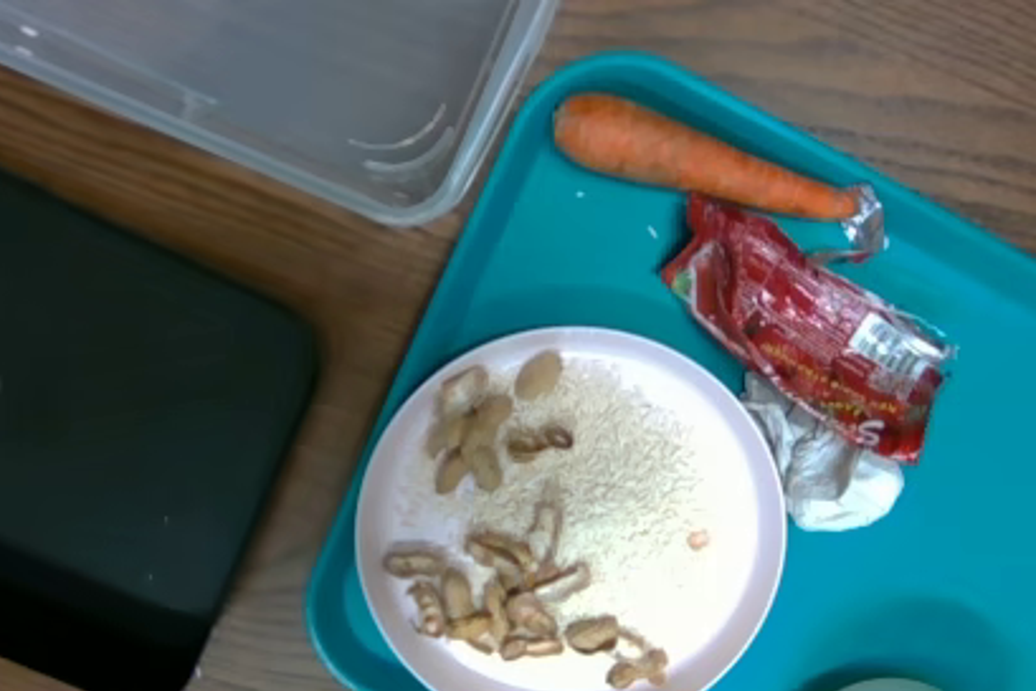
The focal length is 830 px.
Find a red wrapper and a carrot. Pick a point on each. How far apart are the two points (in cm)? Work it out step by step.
Red wrapper: at (811, 330), depth ≈ 34.6 cm
Carrot: at (619, 137), depth ≈ 31.7 cm
Offset in the image plane ≈ 10.9 cm
Depth offset = 34.6 − 31.7 = 2.9 cm
Straight-line distance = √(offset in the image plane² + depth offset²) = √(10.9² + 2.9²) = 11.3 cm
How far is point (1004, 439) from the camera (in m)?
0.376
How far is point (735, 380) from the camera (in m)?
0.363
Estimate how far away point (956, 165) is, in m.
0.352
